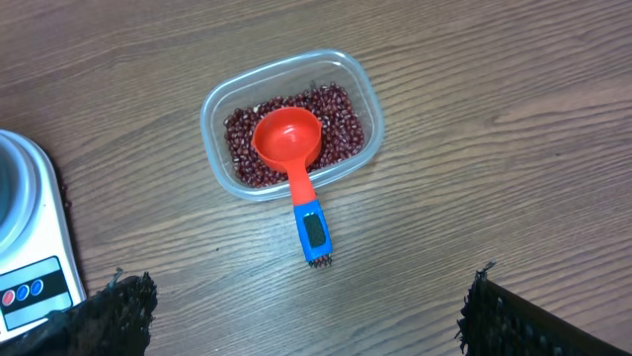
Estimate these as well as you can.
how far is the bowl located at (319, 67) away from the gripper tips

0.255m

Compute the distance along the gripper's forward axis from the finger tips to the scoop.

0.240m

remaining gripper advance to the white scale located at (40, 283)?

0.172m

